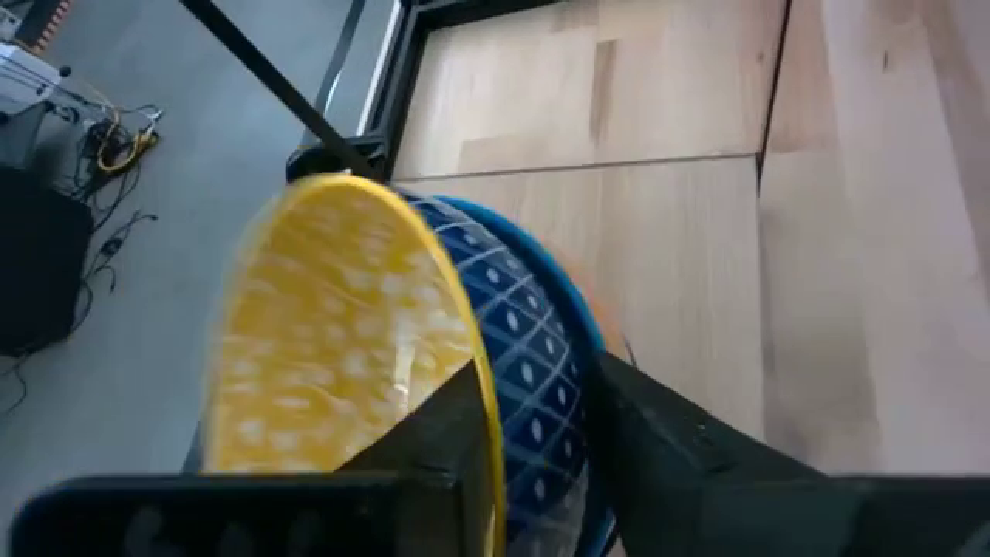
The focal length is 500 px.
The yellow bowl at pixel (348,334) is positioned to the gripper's left.
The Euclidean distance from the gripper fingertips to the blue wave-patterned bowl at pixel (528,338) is 2 centimetres.
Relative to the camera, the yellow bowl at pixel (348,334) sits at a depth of 15 centimetres.
